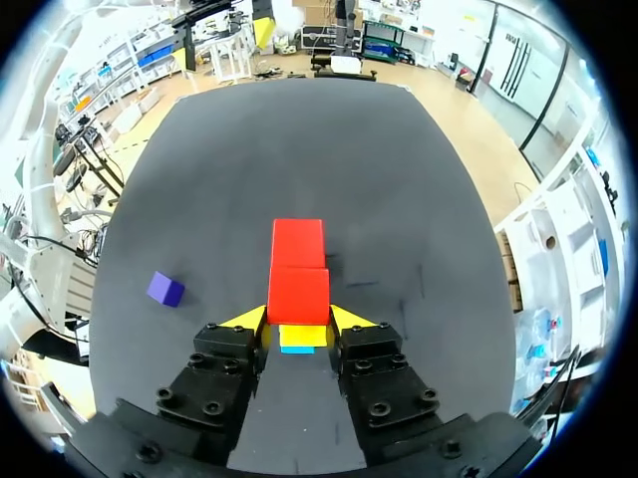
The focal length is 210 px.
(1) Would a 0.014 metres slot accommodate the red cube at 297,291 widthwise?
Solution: No
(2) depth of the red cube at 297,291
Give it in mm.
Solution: 99 millimetres
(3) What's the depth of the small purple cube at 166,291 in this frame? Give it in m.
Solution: 0.19 metres
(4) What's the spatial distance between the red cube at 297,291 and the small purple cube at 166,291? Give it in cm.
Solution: 18 centimetres
